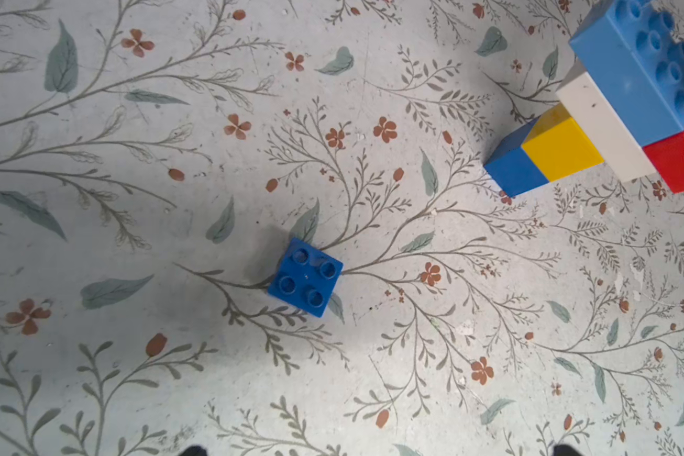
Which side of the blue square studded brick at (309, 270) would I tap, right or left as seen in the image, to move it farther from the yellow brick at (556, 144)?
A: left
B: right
B
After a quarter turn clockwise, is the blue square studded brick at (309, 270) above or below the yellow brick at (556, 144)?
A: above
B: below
A
